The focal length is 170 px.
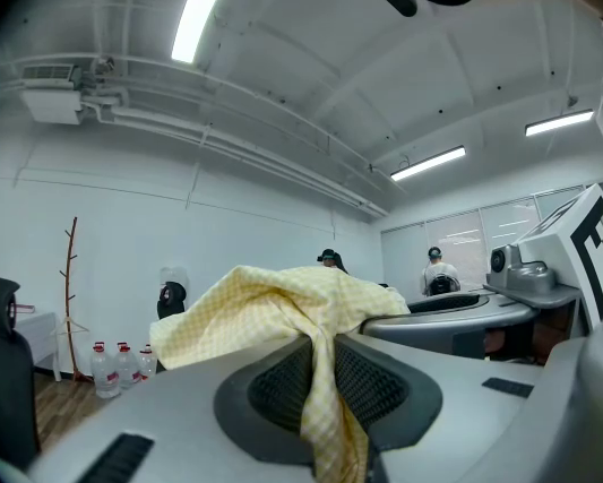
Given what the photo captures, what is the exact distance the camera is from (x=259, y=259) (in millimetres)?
2279

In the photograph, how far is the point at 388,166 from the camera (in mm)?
3253

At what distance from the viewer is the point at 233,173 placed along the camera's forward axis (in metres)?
2.318

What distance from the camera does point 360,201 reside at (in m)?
3.181

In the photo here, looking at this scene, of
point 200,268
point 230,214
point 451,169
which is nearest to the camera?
point 200,268

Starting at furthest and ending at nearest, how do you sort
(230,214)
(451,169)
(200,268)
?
(451,169), (230,214), (200,268)

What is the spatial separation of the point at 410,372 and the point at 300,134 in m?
3.252

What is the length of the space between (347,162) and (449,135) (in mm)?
2045

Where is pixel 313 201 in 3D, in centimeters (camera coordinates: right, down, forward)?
(22.2, -73.2, 310.5)

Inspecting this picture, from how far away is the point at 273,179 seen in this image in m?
2.695

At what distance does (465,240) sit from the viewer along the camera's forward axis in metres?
2.274

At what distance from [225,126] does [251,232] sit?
1.642 meters

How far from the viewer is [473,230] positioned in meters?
2.177

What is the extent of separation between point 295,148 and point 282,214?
125.5 cm

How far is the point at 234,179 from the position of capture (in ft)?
7.585

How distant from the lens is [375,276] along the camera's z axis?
3.450m

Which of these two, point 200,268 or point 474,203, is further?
point 474,203

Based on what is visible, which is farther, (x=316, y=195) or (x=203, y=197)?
(x=316, y=195)

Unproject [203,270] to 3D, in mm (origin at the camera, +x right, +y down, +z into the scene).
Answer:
(-1146, 328, 1849)

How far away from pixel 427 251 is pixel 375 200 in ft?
5.538

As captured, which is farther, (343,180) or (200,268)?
(343,180)

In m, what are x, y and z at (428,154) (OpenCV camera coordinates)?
(2.480, -1.804, 2.702)

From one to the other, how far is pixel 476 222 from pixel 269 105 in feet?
12.880
